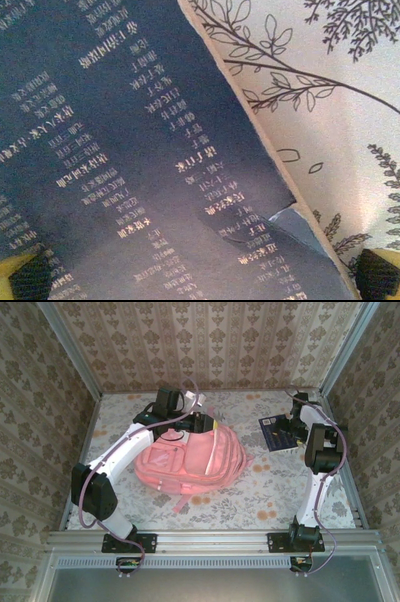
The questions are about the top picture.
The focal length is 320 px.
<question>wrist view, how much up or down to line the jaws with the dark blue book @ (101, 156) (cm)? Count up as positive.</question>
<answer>3.4</answer>
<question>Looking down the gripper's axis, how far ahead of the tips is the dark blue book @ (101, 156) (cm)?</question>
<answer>0.6</answer>
